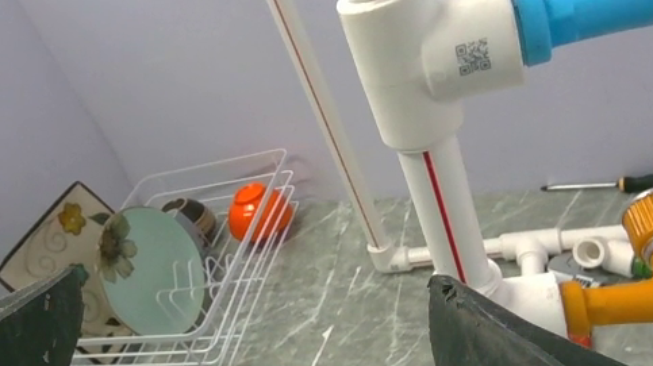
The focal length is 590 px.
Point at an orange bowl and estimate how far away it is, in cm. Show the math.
Location: (276, 216)
Opposite edges: (231, 204), (287, 226)
Size in the image = √((287 − 231)² + (226 − 204)²) = 60 px
True size ≈ 9.9 cm
Depth = focal length × true size / size in the image = 590 × 9.9 / 60 = 97.3 cm
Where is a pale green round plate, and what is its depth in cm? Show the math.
Location: (149, 259)
Opposite edges: (151, 208), (151, 335)
Size in the image = 335 − 208 = 127 px
True size ≈ 18.6 cm
Depth = focal length × true size / size in the image = 590 × 18.6 / 127 = 86.4 cm
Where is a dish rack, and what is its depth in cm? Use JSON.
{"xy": [196, 354], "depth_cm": 82.1}
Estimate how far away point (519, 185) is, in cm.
83.5
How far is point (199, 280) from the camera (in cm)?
89.0
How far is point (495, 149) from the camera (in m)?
0.813
